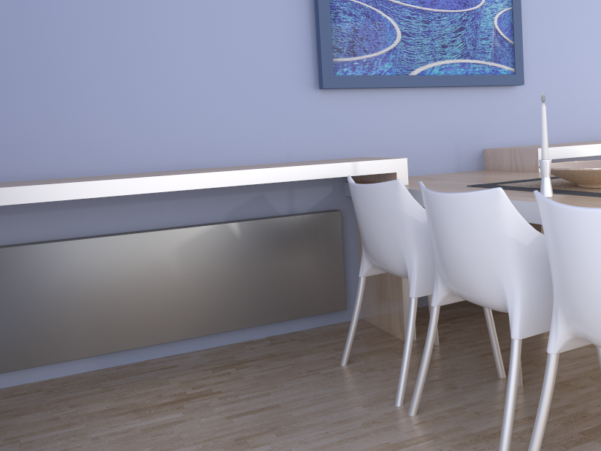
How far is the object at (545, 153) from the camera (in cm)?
214.6
